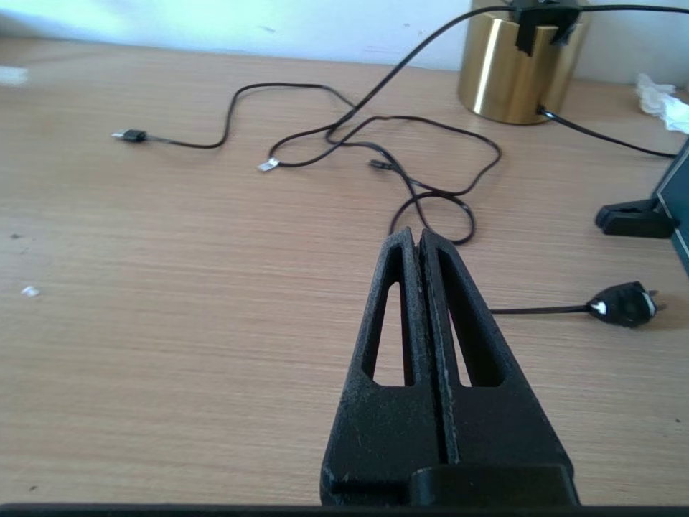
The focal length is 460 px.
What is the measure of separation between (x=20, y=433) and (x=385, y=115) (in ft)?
1.318

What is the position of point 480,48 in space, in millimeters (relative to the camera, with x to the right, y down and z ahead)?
(137, -211, 452)

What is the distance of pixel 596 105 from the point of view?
502 millimetres

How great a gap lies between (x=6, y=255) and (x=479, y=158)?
40.3 cm

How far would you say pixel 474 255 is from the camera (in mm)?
359

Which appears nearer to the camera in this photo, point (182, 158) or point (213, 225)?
point (213, 225)

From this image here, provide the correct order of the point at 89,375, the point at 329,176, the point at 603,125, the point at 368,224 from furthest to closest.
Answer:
the point at 603,125 → the point at 329,176 → the point at 368,224 → the point at 89,375

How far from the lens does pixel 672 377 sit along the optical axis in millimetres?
286

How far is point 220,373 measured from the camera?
29.5 centimetres

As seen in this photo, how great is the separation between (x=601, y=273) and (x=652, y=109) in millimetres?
263

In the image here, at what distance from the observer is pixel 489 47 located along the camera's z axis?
443 millimetres

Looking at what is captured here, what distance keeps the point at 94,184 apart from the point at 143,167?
4.2cm

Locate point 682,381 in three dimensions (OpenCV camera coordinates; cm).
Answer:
(22.2, 8.1, 28.4)

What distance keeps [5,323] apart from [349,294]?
9.09 inches

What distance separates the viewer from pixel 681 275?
344mm

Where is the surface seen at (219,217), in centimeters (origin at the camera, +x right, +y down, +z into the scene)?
(-10.2, -3.4, 38.8)

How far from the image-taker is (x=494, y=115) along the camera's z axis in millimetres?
477

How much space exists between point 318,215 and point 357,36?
281 mm

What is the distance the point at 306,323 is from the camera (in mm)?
318

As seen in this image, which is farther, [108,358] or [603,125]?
[603,125]

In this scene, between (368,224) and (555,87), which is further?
(555,87)

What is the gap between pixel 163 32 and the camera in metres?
0.574

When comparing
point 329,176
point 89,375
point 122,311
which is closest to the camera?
point 89,375
